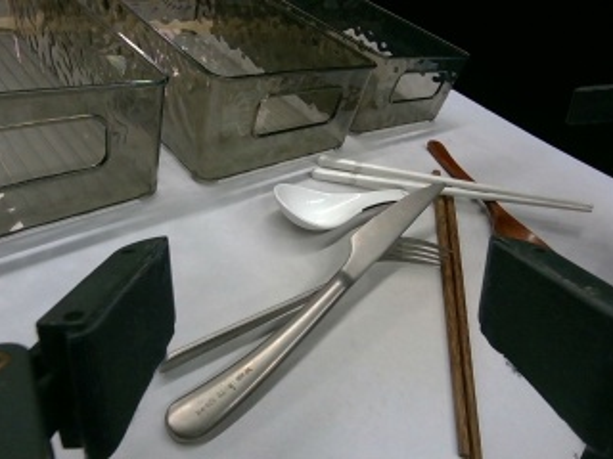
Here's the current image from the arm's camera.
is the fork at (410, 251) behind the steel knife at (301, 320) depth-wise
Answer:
yes
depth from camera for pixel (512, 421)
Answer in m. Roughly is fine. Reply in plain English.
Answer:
0.21 m from the camera.
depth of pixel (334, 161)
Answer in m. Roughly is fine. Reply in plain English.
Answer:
0.35 m, roughly.
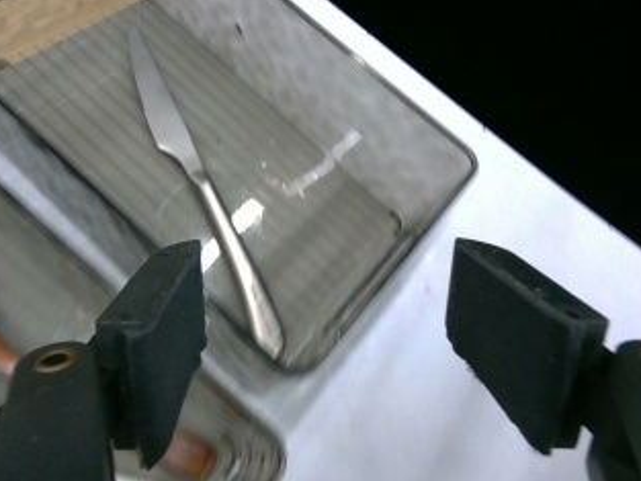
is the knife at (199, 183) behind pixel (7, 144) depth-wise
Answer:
yes
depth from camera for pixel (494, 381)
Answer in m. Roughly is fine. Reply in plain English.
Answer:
0.09 m from the camera.
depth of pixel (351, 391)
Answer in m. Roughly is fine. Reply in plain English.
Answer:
0.24 m, roughly.
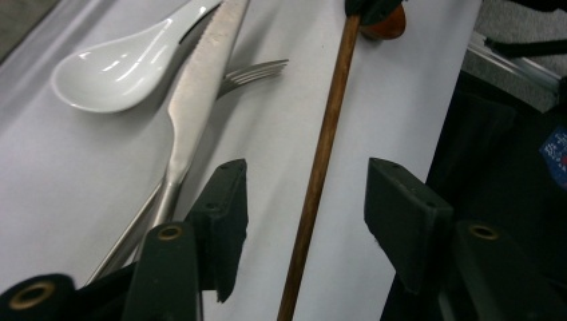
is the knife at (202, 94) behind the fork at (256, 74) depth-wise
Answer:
no
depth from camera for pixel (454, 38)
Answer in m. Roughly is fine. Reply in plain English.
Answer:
0.23 m from the camera.
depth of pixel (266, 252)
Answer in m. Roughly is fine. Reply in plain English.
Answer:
0.16 m, roughly.
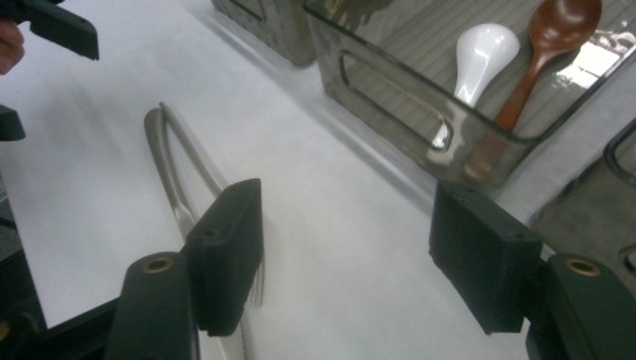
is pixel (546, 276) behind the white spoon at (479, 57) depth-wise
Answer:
no
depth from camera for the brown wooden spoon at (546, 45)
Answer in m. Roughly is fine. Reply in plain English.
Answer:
0.23 m from the camera.
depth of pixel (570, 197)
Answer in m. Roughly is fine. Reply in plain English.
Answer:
0.15 m, roughly.
